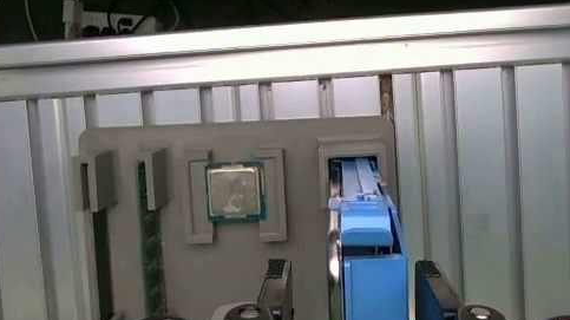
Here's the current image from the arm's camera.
### To correct an aim that landed on the processor chip at 234,190 when the disk was the target, which way in the image should it move, left or right?
right

### If the disk were exchanged with the processor chip at 234,190, would the disk have to travel leftward in the camera's view?
yes

